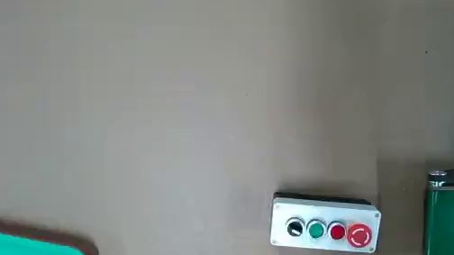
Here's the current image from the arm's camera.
Input: Looking at the red button at column 359, row 235, how wide is it?
Output: 1.4 in.
Input: Looking at this photo, what's the depth of the green button at column 315, row 229?
Output: 21.4 in.
Input: Next, the distance between the green button at column 315, row 229 and the red button at column 359, row 235.
Output: 2.7 in.
